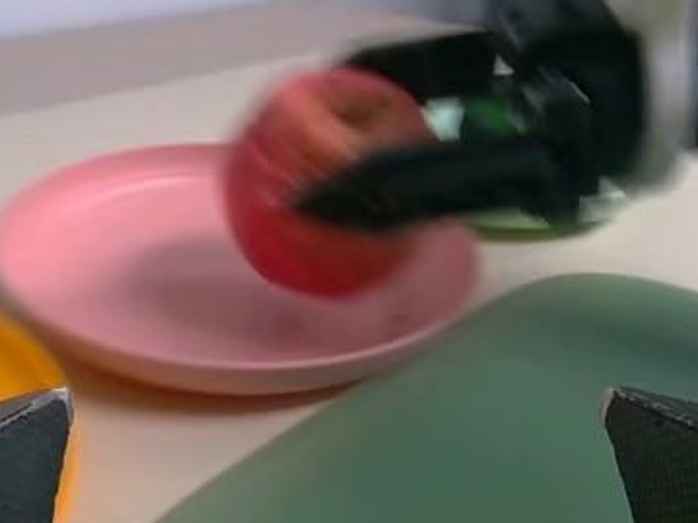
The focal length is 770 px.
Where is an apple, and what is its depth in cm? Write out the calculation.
Pixel: (327, 117)
Edges: (307, 295), (342, 68)
Size in the image = sqrt((342 - 307)**2 + (295 - 68)**2) = 230 px
Physical size ~ 7.5 cm
Distance = focal length * physical size / size in the image = 770 * 7.5 / 230 = 25.1 cm
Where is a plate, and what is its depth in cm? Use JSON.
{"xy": [115, 249], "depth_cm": 32.8}
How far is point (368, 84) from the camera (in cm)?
24.5
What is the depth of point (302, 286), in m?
0.262
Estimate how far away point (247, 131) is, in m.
0.247
